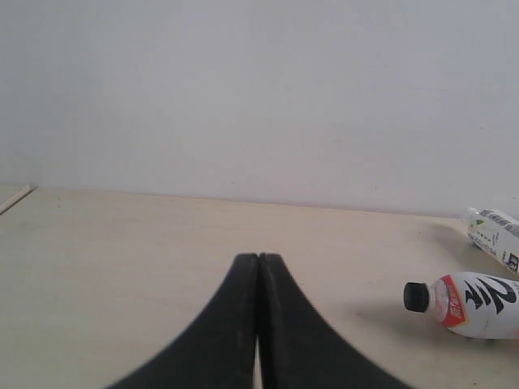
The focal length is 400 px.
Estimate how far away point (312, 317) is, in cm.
8.2
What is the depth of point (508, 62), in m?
0.603
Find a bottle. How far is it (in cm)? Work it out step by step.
Position in the image: (474, 304)
Opposite edges: (461, 272), (461, 334)
Size in pixels = 334 − 272 = 62 px
Real size ≈ 6.1 cm
Depth = focal length × real size / size in pixels = 400 × 6.1 / 62 = 39.4 cm
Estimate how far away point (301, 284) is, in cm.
50.7
